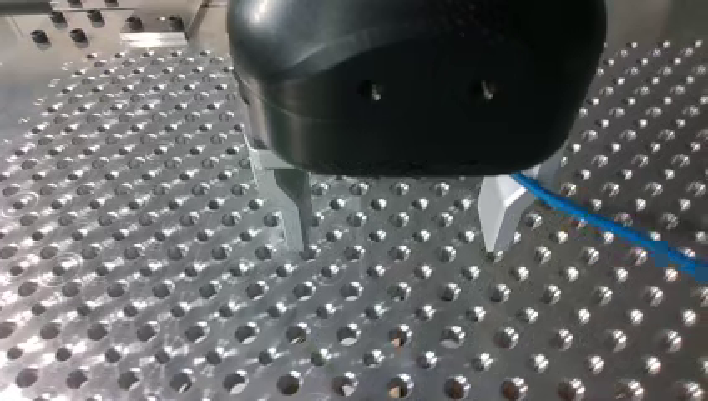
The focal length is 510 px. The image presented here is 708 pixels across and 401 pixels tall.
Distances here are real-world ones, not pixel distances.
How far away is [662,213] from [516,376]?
112 millimetres

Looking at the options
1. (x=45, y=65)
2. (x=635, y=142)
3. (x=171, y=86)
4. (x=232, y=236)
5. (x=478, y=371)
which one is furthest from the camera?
(x=45, y=65)

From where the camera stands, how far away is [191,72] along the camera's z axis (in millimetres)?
330

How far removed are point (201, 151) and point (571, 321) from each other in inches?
8.06

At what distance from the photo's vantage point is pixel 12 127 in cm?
30.0

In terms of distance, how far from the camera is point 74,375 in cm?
19.5

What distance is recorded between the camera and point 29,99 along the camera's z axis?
12.58 inches

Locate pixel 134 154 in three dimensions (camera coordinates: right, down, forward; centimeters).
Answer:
(-12.3, -3.4, 27.8)

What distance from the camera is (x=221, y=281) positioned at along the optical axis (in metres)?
0.220

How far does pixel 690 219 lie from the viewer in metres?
0.230

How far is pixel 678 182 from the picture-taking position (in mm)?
245

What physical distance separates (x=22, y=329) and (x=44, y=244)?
4.5 centimetres

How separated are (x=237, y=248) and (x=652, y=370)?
173mm

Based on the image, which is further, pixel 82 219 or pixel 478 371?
pixel 82 219

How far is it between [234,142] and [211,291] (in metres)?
0.096

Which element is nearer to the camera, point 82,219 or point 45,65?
point 82,219

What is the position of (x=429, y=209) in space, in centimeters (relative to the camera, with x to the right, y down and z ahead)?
(3.4, -0.3, 24.2)

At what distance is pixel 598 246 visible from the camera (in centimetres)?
22.3

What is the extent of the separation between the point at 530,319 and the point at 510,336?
0.012 meters

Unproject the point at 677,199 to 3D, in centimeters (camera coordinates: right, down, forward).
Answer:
(14.8, -0.8, 23.8)

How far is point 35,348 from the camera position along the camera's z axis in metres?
0.202

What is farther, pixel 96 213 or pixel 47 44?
pixel 47 44

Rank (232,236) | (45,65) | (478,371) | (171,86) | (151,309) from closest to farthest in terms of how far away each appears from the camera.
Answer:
(478,371)
(151,309)
(232,236)
(171,86)
(45,65)
